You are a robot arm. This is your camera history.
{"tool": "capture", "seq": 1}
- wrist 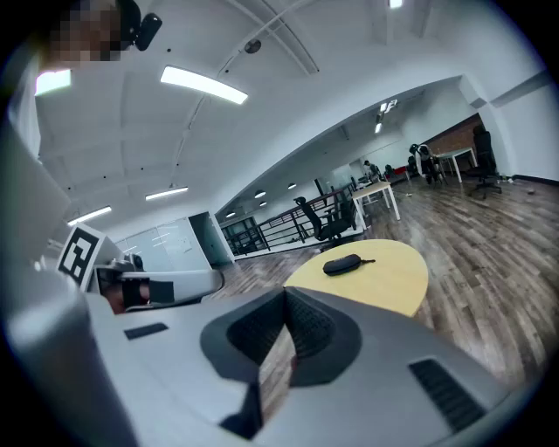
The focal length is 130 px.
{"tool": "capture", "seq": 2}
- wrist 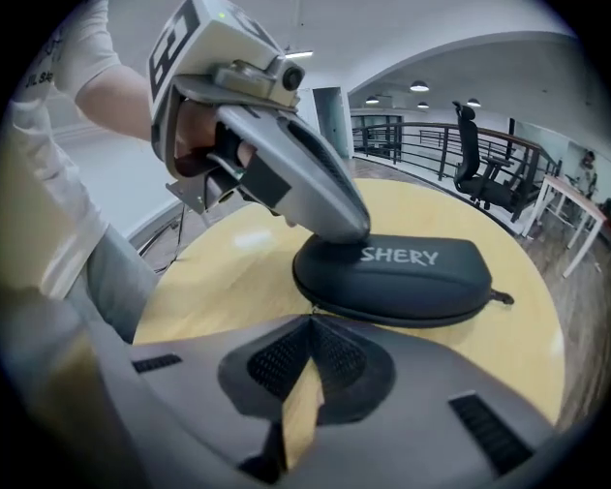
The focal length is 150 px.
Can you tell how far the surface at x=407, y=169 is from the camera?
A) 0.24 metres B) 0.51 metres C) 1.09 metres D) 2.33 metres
D
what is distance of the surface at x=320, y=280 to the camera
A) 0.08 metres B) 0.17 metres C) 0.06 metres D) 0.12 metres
D
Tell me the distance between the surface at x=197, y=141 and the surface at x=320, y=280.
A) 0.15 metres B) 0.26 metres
A
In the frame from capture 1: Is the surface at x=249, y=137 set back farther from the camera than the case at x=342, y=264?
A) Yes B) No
A
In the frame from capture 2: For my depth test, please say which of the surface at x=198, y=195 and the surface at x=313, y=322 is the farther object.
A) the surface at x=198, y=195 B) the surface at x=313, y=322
A
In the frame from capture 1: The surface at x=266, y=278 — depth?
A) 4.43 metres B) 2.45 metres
B
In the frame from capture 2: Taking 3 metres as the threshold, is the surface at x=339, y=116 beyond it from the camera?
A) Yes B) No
A
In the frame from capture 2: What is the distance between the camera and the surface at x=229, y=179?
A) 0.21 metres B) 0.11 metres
B
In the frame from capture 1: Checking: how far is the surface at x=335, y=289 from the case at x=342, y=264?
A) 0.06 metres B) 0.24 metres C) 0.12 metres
C
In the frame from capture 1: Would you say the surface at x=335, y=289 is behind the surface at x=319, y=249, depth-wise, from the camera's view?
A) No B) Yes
A
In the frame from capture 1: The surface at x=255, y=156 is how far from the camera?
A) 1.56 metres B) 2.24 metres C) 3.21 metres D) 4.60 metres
C
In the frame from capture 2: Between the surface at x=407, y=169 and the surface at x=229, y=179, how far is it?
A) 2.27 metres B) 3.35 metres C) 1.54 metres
B
